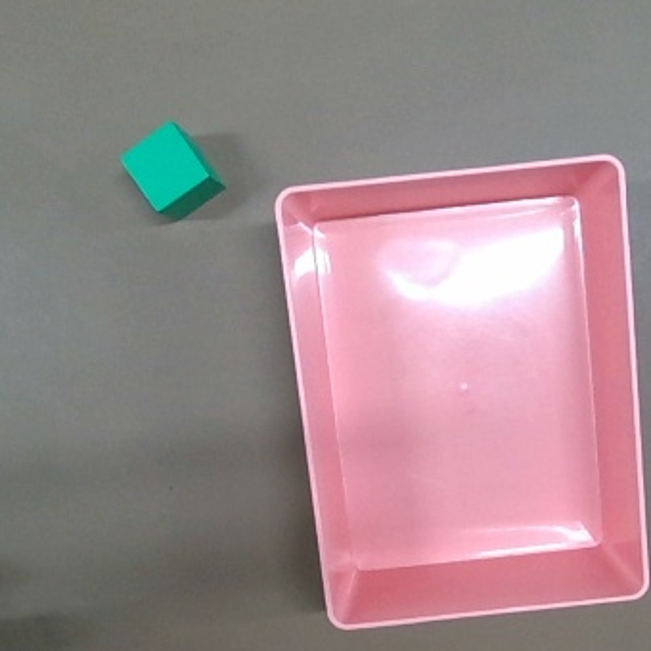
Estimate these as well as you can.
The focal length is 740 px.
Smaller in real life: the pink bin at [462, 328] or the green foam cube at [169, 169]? the green foam cube
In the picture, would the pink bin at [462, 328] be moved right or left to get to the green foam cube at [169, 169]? left
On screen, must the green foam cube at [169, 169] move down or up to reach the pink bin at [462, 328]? down
